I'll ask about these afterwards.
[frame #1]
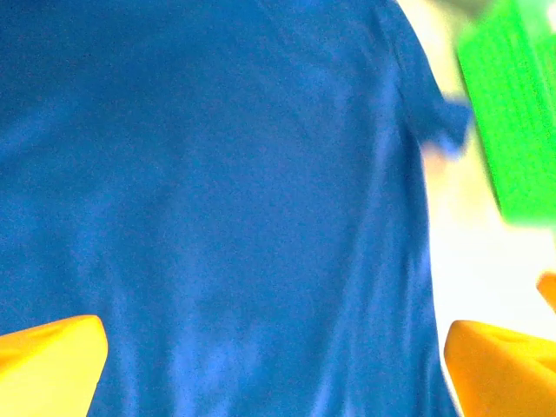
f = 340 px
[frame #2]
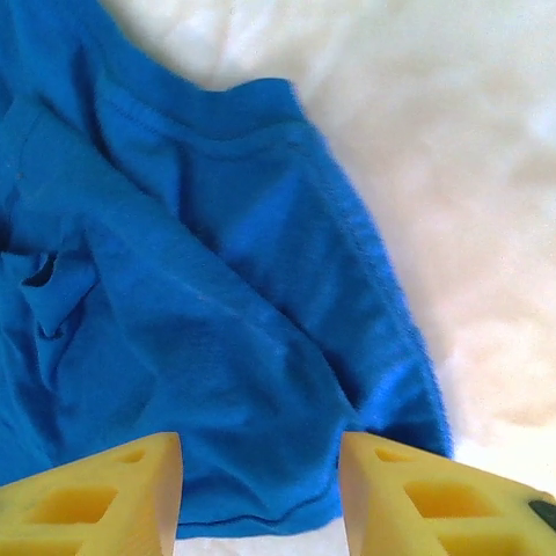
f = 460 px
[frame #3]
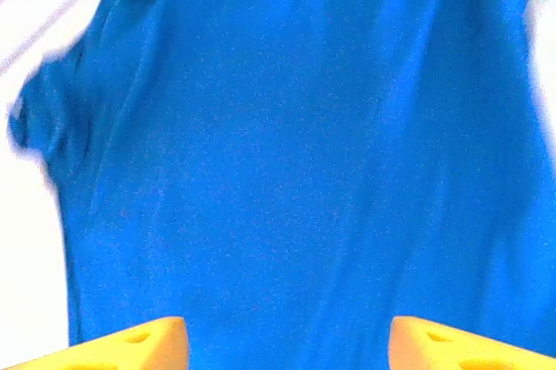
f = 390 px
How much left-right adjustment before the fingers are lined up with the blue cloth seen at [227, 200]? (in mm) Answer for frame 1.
It comes to 38 millimetres to the left.
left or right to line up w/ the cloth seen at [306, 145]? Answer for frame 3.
For the cloth seen at [306, 145], it's right.
